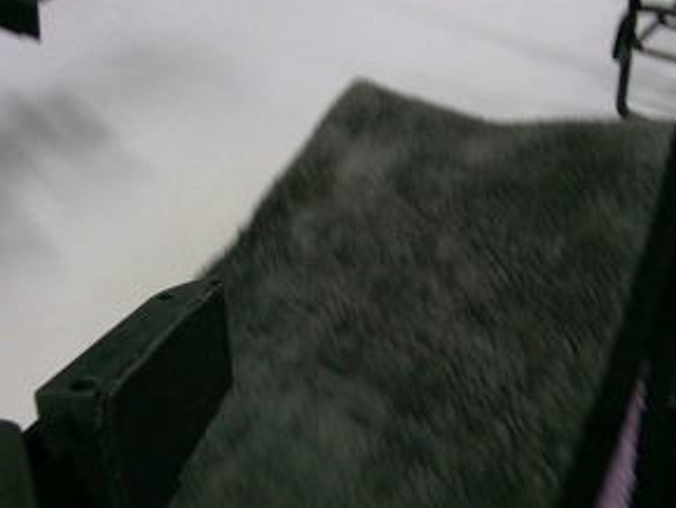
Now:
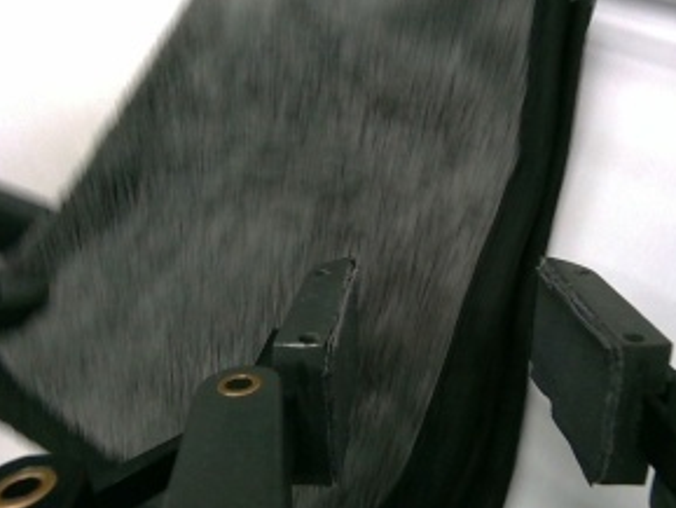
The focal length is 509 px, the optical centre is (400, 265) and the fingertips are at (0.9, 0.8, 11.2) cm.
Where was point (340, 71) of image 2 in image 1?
[439, 249]
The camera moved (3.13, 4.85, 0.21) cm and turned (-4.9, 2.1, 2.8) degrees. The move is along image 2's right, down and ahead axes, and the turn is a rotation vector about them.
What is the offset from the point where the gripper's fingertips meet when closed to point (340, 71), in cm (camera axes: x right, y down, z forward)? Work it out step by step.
Match in image 1: (439, 249)
Lens distortion: small
With the camera's turn undone = (439, 249) rotated by (4.9, -2.1, -2.8) degrees = (419, 204)
Parallax in y = 204 - 71 = 133 px
Pixels from centre = 204 - 265 = -61 px
Depth = (focal length × move down - pixels from centre × move ahead) / parallax = (509 × 4.85 - (-61) × 0.21) / 133 = (2468.65 - (-12.81)) / 133 = 2481.46 / 133 = 18.7 cm
Right of the camera = (x - centre x) × depth / focal length = (340 - 400) × 18.7 / 509 = -2.2 cm
Down from the camera = (y - centre y) × depth / focal length = (71 - 265) × 18.7 / 509 = -7.1 cm
From the fingertips = (right, down, depth) - fingertips = (-2.2, -7.1, 18.7) - (0.9, 0.8, 11.2) = (-3.1, -7.9, 7.5) cm
Is that point where the fingertips would close? no
